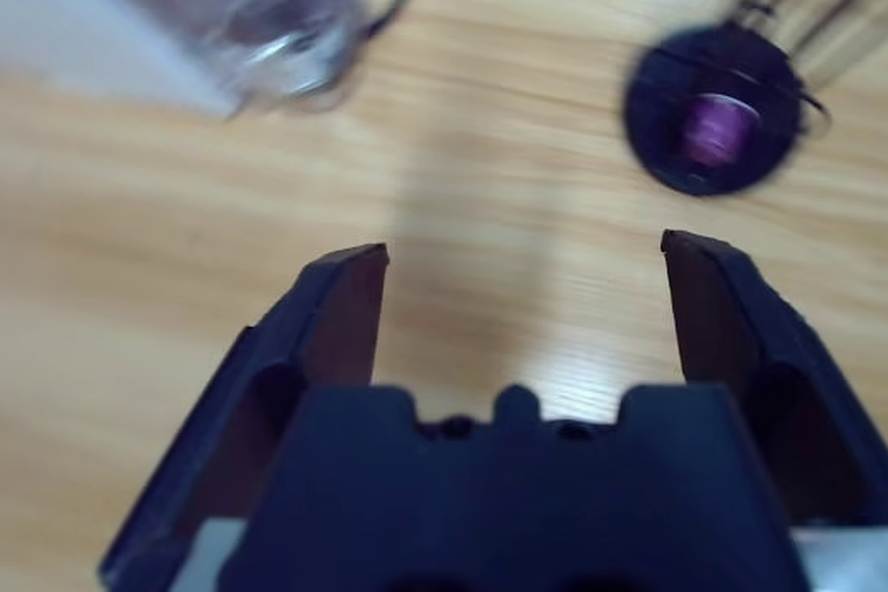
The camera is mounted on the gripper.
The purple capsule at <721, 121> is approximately 3 cm in width.
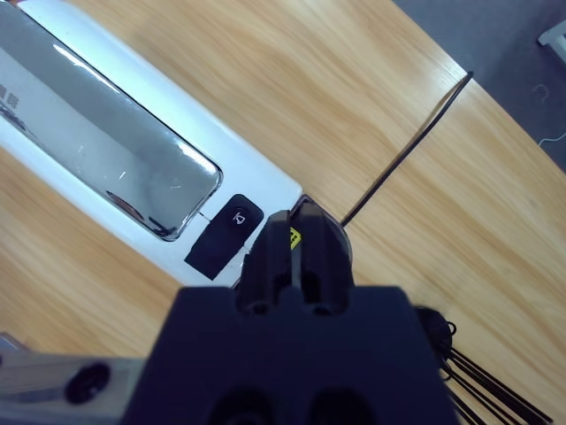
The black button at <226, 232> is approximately 2 cm in width.
